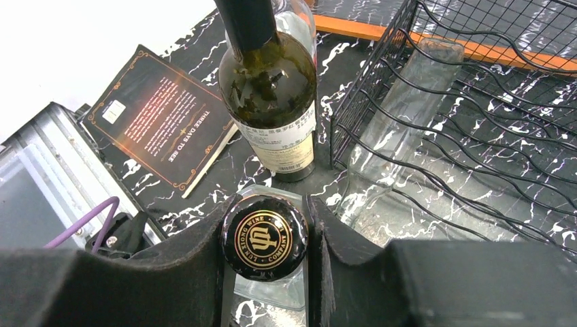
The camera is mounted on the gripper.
**Question:** In a depth image where larger numbers mean farther from the camera, which would have the larger value, the green wine bottle @ (267, 69) or the gold emblem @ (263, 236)?
**Answer:** the green wine bottle

**Question:** Rotating the picture 90 degrees counterclockwise, which would sit farther right, the gold emblem or the black cap @ (247, 15)?
**Answer:** the gold emblem

